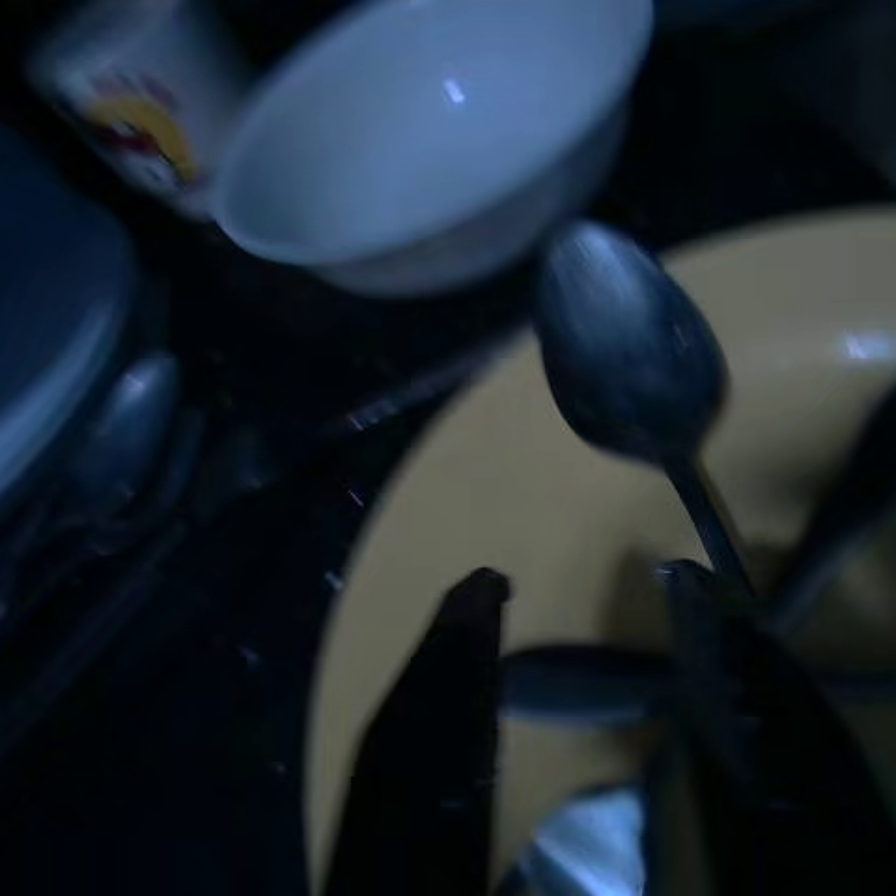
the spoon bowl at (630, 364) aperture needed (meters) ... 0.05
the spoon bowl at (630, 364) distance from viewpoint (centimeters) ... 15
